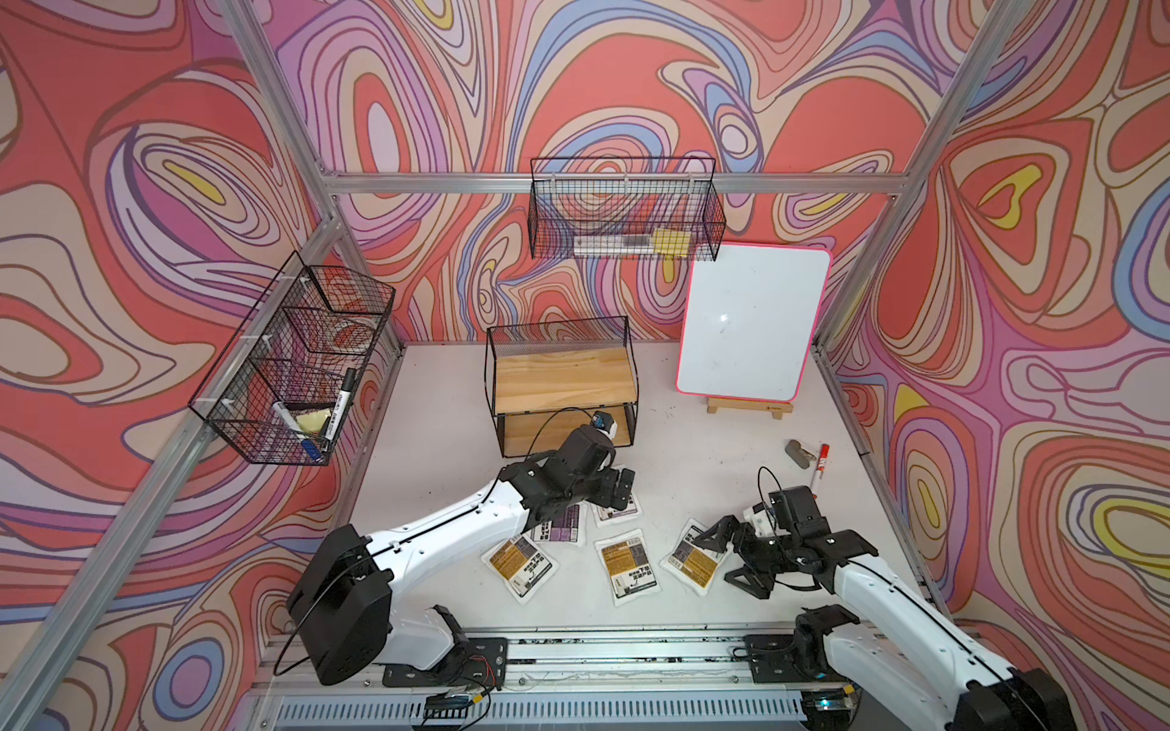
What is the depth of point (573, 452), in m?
0.616
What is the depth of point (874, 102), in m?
0.819
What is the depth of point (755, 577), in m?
0.734
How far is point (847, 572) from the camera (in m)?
0.567
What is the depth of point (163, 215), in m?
0.582
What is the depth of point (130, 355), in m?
0.543
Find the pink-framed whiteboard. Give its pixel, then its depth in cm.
(752, 313), 95.8 cm
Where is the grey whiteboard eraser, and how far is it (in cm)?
(793, 448), 100.1 cm
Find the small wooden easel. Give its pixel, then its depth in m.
(776, 409), 1.030 m
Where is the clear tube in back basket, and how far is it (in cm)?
(592, 244), 83.1 cm
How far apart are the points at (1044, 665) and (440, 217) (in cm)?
131.9
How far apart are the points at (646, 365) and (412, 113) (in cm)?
75.0
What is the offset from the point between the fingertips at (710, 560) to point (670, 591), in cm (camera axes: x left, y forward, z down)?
7.2, 0.8, 5.9
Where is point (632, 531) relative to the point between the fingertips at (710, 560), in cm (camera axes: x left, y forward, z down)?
13.7, 7.2, -3.0
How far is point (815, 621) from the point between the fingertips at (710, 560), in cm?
19.4
